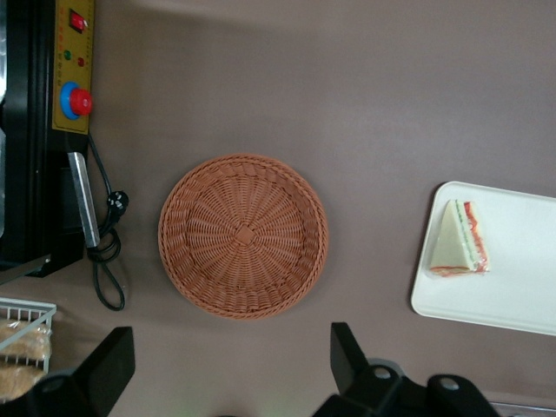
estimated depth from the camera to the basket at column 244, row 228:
621 mm
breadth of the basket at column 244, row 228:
292 mm
